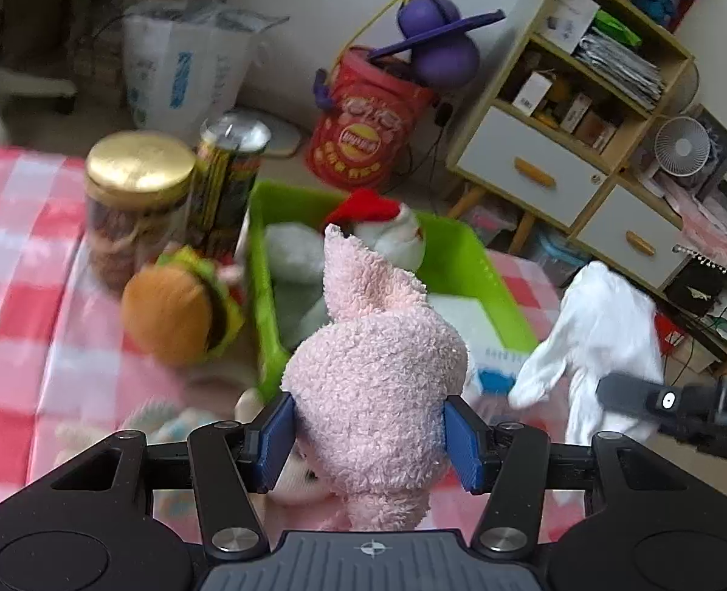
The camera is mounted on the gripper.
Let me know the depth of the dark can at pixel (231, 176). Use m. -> 0.324 m
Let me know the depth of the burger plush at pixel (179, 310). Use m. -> 0.267 m
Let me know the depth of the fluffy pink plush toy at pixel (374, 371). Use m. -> 0.136 m
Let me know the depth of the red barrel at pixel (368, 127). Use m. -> 1.088 m
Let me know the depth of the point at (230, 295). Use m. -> 0.297 m
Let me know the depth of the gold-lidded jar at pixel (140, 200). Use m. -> 0.276 m
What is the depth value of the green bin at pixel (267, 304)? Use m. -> 0.300 m
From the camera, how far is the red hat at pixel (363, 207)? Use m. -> 0.403 m
